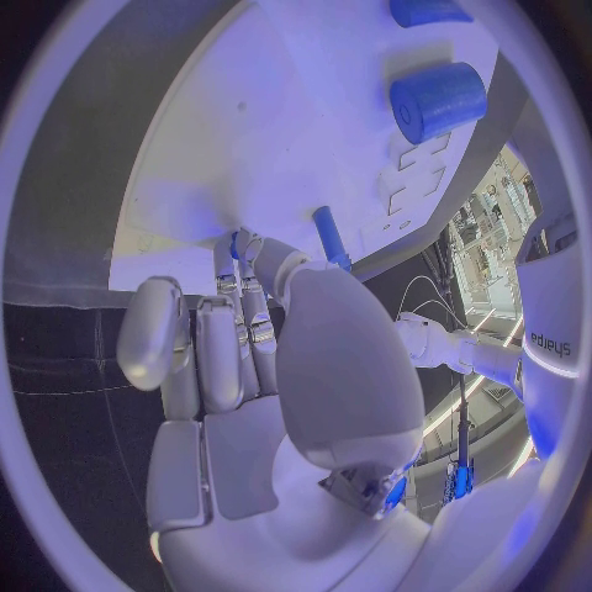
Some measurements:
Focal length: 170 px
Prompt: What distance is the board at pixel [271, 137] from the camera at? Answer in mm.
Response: Approx. 80 mm.

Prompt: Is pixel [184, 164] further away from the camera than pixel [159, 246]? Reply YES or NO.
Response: NO.

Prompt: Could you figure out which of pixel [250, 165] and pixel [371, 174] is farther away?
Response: Pixel [371, 174].

